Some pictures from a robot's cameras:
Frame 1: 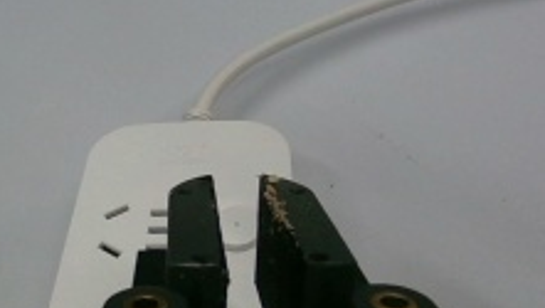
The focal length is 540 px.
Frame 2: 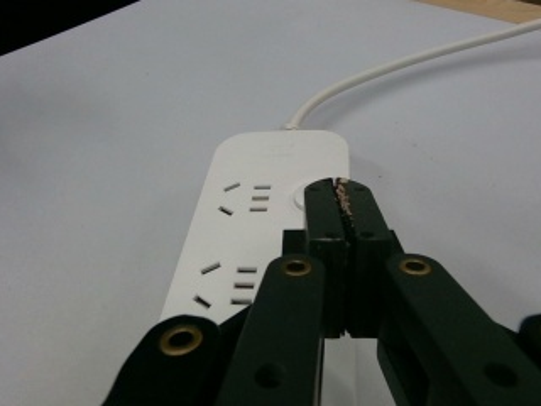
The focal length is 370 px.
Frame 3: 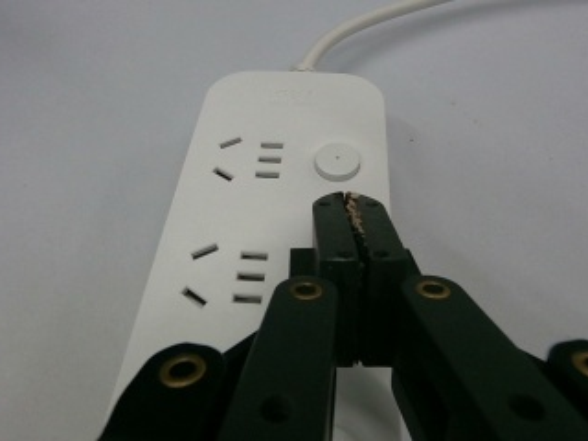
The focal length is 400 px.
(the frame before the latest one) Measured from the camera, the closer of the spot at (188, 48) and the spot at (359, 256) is the spot at (359, 256).
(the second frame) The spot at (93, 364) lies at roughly 15.2cm from the camera.
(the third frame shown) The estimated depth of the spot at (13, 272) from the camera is 14.5cm.
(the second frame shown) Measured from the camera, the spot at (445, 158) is 19.6cm away.
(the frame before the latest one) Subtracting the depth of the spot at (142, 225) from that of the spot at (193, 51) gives 13.0cm.
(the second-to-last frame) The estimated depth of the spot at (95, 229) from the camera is 20.3cm.
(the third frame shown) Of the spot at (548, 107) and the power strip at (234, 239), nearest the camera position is the power strip at (234, 239).
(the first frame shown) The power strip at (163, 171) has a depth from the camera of 16.5cm.
